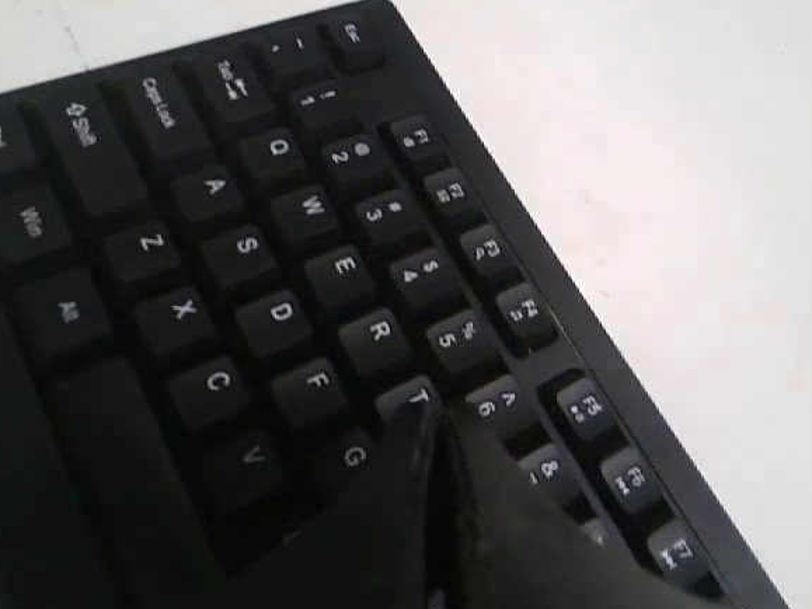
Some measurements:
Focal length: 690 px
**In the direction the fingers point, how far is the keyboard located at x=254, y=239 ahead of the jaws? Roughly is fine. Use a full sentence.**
The approach depth from the fingertips to the keyboard located at x=254, y=239 is about 6 cm.

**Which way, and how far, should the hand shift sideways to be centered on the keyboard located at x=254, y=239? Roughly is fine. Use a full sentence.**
Taken left-right from the claw, the keyboard located at x=254, y=239 is located 4 cm to the left.

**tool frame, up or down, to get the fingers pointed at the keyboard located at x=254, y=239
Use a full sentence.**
In the gripper's frame, pointing straight at the keyboard located at x=254, y=239 requires the gripper to move up.

